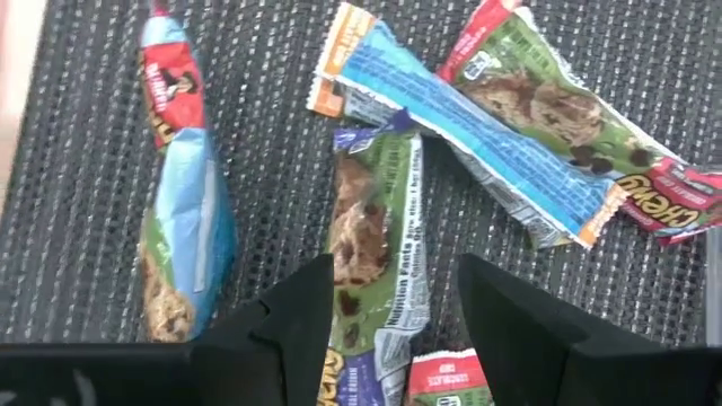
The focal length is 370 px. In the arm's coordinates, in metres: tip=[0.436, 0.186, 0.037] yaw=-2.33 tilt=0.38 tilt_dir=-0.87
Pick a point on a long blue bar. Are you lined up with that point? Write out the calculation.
Long blue bar: pixel (474, 134)
Spot straight below the gripper: (391, 259)
Error right in the image ≈ 0.029 m
Error up in the image ≈ 0.044 m
Image right, in the arm's axes = (cos(yaw), sin(yaw)) = (cos(-2.33), sin(-2.33)) = (-0.688, -0.725)
Image up, in the arm's axes = (-sin(yaw), cos(yaw)) = (0.725, -0.688)
Move = error right × image right + error up × image up = 0.029 × (-0.688, -0.725) + 0.044 × (0.725, -0.688) = (0.012, -0.051) m
Target = tip + move = (0.436, 0.186) + (0.012, -0.051) = (0.448, 0.135) m
Length of the move = √(0.012² + (-0.051)²) = 0.052 m
Lined up (within 0.02 m)? 0.052 ≥ 0.02, so no
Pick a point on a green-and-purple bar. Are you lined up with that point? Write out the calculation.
Green-and-purple bar: pixel (378, 248)
Spot straight below the gripper: (391, 259)
Error right in the image ≈ -0.005 m
Error up in the image ≈ 0.004 m
Image right, in the arm's axes = (cos(yaw), sin(yaw)) = (cos(-2.33), sin(-2.33)) = (-0.688, -0.725)
Image up, in the arm's axes = (-sin(yaw), cos(yaw)) = (0.725, -0.688)
Move = error right × image right + error up × image up = -0.005 × (-0.688, -0.725) + 0.004 × (0.725, -0.688) = (0.006, 0.001) m
Target = tip + move = (0.436, 0.186) + (0.006, 0.001) = (0.442, 0.187) m
Length of the move = √(0.006² + 0.001²) = 0.006 m
Lined up (within 0.02 m)? 0.006 < 0.02, so yes
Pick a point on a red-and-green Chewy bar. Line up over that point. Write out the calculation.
Red-and-green Chewy bar: pixel (554, 107)
Spot straight below the gripper: (391, 259)
Error right in the image ≈ 0.062 m
Error up in the image ≈ 0.056 m
Image right, in the arm's axes = (cos(yaw), sin(yaw)) = (cos(-2.33), sin(-2.33)) = (-0.688, -0.725)
Image up, in the arm's axes = (-sin(yaw), cos(yaw)) = (0.725, -0.688)
Move = error right × image right + error up × image up = 0.062 × (-0.688, -0.725) + 0.056 × (0.725, -0.688) = (-0.002, -0.083) m
Target = tip + move = (0.436, 0.186) + (-0.002, -0.083) = (0.434, 0.103) m
Length of the move = √((-0.002)² + (-0.083)²) = 0.083 m
Lined up before the move (within 0.02 m)? 0.083 ≥ 0.02, so no
